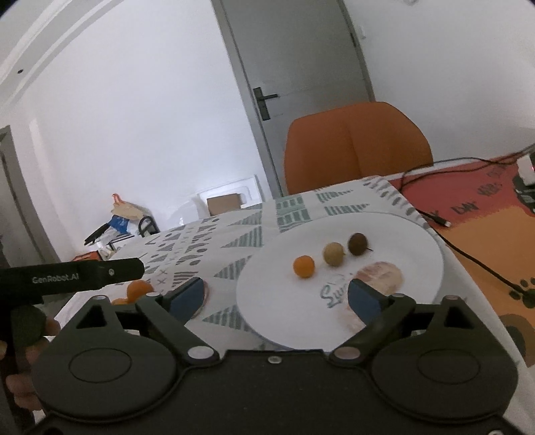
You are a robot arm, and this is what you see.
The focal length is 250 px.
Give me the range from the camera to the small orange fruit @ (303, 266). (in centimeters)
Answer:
Looks like 27 cm.
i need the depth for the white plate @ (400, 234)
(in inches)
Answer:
Maybe 10 in.
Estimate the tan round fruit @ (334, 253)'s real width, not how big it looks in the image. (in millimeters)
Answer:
25 mm, roughly.
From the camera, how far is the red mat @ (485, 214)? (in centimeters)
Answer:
Its depth is about 27 cm.
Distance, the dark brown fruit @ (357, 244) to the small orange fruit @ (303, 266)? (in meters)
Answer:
Roughly 0.07 m in a straight line.
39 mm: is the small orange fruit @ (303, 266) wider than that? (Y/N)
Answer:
N
